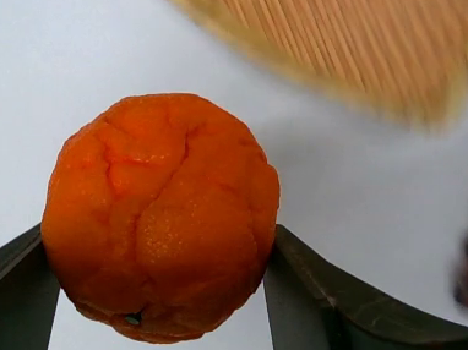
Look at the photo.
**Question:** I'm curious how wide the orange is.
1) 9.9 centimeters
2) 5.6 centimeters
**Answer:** 2) 5.6 centimeters

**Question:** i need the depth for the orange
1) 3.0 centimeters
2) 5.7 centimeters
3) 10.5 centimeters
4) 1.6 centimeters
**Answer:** 3) 10.5 centimeters

